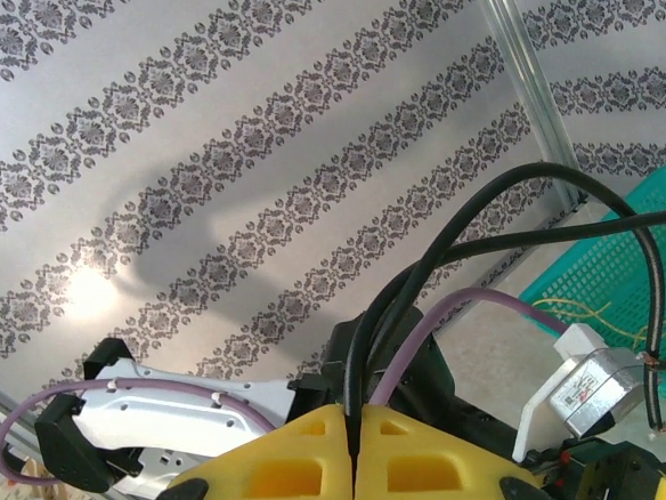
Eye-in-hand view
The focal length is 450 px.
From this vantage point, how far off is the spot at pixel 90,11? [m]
0.595 m.
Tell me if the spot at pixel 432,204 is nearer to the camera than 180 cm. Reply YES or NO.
YES.
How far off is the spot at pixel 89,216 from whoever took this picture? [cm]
65.1 cm.
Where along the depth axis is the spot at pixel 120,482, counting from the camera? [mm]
415 mm.
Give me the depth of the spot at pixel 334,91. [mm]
728 mm.
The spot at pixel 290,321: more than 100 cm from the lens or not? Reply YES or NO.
NO.
